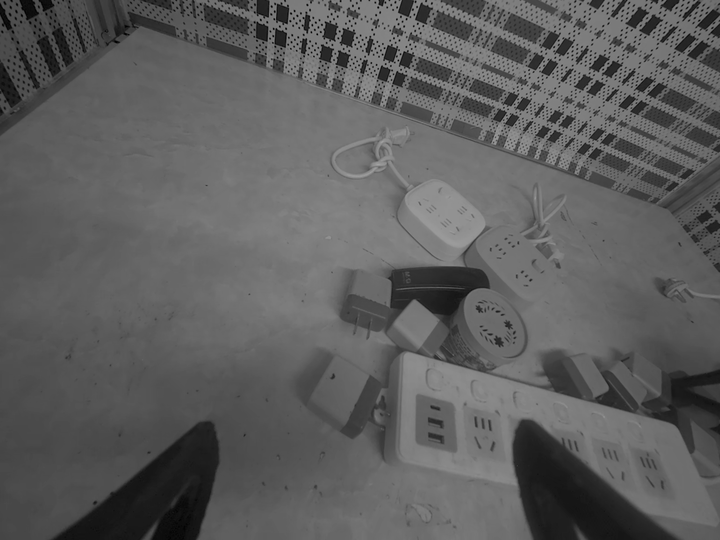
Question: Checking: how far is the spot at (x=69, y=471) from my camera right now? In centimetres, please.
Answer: Looks like 18.6 centimeters.

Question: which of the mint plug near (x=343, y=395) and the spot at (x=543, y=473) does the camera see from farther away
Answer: The mint plug near (x=343, y=395) is more distant.

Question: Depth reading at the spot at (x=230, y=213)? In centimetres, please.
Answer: Maybe 32.4 centimeters.

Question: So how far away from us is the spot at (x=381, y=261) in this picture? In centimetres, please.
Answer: Depth: 34.8 centimeters.

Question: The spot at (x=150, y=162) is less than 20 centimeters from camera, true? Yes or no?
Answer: No

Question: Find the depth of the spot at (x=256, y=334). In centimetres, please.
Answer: It's about 26.2 centimeters away.

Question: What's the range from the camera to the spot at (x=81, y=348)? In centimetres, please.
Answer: 22.1 centimeters from the camera.

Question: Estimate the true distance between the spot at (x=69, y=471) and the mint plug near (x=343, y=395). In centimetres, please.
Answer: Estimated: 16.9 centimeters.

